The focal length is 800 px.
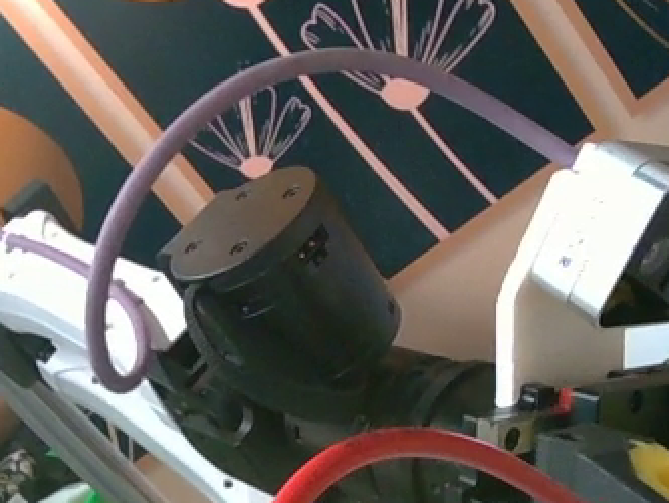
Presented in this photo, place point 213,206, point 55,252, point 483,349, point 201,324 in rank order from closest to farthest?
point 201,324
point 213,206
point 55,252
point 483,349

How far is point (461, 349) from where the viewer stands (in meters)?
0.80

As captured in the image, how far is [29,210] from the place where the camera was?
47.1 cm

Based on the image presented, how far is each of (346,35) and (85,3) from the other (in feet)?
0.75

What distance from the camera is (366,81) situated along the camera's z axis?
2.347ft

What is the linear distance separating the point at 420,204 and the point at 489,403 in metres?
0.52

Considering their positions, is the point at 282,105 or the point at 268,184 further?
the point at 282,105

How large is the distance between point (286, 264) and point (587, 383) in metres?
0.09

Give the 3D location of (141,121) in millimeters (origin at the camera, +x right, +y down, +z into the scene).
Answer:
(-174, -117, 707)

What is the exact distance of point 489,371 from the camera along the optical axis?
0.847ft

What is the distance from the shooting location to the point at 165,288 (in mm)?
381

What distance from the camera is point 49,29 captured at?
0.68m

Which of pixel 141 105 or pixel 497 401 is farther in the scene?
pixel 141 105

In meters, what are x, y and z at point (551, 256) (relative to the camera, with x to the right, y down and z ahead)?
(0.056, 0.002, 0.216)

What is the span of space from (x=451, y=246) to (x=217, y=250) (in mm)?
534

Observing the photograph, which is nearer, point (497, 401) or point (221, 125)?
point (497, 401)

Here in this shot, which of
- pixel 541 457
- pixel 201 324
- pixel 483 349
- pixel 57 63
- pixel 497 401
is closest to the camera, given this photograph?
pixel 541 457

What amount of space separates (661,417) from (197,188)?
55.9 cm

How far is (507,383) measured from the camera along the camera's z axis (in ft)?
0.73

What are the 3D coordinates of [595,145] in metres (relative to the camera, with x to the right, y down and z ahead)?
(0.066, -0.027, 0.211)

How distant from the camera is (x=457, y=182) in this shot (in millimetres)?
750

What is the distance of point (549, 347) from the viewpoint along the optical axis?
22.4 centimetres

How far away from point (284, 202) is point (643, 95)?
580 millimetres
